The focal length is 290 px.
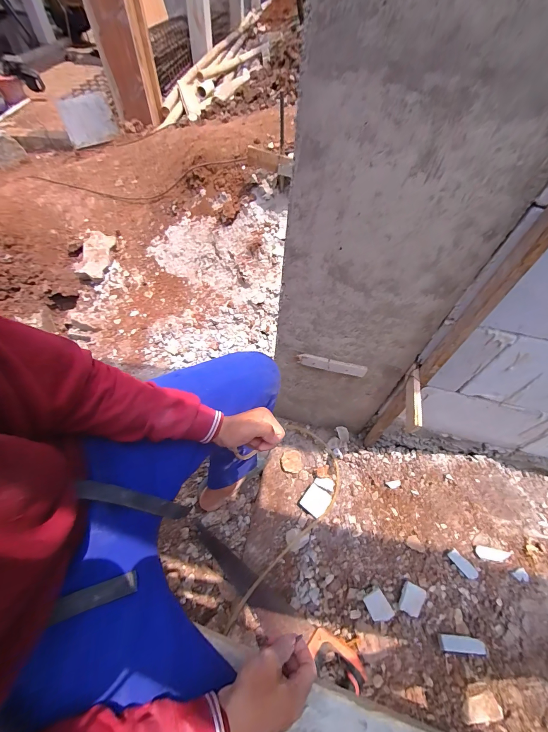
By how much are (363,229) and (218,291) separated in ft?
2.847

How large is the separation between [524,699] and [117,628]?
2.697 feet

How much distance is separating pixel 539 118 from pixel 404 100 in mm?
136

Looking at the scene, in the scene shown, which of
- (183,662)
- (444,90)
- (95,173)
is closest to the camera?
(444,90)

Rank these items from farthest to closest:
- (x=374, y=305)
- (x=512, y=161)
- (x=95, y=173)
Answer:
(x=95, y=173) > (x=374, y=305) > (x=512, y=161)

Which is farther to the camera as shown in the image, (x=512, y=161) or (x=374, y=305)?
(x=374, y=305)

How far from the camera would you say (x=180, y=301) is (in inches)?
48.21

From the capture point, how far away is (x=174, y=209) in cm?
128.6

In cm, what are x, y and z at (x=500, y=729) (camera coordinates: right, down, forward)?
(44.6, 71.4, 58.0)

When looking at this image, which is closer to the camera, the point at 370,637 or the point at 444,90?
the point at 444,90

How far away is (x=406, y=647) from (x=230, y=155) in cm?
162.2

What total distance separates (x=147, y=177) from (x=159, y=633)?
1.786m

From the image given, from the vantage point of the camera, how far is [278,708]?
0.329 metres

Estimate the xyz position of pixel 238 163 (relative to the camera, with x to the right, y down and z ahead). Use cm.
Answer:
(-14.0, -79.7, 116.5)

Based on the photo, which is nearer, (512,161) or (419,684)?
(512,161)

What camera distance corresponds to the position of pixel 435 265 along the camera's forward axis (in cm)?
45.5

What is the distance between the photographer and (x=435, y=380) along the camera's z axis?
675 mm

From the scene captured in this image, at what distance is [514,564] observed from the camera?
69.9 cm

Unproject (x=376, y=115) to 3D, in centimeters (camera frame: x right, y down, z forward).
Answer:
(11.4, -27.9, 32.8)

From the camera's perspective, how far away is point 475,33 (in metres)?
0.267

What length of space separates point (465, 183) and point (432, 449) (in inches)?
30.28

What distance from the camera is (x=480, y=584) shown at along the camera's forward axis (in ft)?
2.270

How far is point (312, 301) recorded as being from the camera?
57.0 cm
